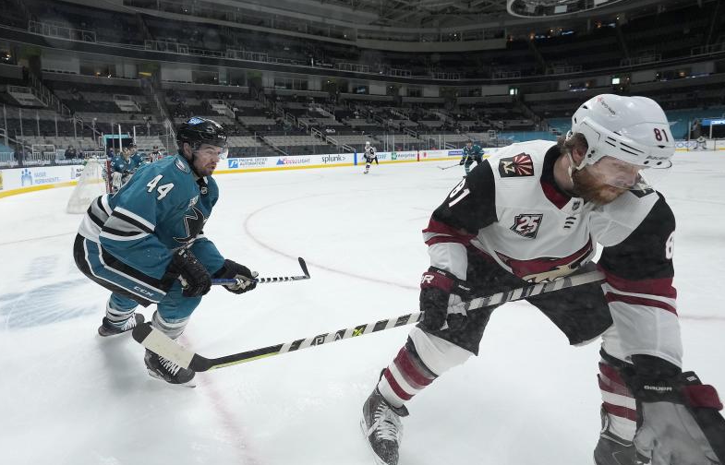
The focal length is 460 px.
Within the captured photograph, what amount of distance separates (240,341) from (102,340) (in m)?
0.78

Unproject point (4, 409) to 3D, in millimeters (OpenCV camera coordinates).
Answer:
(-1494, 741, 1930)

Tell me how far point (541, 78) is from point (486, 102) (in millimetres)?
4627

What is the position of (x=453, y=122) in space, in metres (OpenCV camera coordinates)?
(7.11, -8.50, 35.46)

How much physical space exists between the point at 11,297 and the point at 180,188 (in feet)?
7.42

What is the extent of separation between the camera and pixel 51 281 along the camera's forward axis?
3.73 metres

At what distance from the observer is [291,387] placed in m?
2.05

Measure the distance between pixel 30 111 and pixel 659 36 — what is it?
38.0m

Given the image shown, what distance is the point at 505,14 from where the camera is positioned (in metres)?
35.7

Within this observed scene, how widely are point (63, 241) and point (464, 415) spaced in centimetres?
517

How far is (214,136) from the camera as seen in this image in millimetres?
2137

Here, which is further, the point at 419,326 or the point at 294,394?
the point at 294,394

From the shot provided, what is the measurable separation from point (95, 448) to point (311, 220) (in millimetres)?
4917

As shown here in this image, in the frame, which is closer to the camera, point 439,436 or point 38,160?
point 439,436

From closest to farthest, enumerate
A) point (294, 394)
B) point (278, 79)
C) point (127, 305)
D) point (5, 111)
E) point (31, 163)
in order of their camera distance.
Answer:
point (294, 394)
point (127, 305)
point (5, 111)
point (31, 163)
point (278, 79)

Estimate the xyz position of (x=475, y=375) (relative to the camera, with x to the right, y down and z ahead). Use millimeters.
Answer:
(536, 679, 2118)

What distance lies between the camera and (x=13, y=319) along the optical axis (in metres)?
2.92

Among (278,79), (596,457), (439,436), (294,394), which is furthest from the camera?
(278,79)

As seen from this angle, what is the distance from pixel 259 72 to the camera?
2894 cm

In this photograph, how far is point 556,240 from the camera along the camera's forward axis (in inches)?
58.3

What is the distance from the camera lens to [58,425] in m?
1.79

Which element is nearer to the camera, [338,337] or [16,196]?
[338,337]

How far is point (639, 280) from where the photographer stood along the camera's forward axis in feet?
4.15
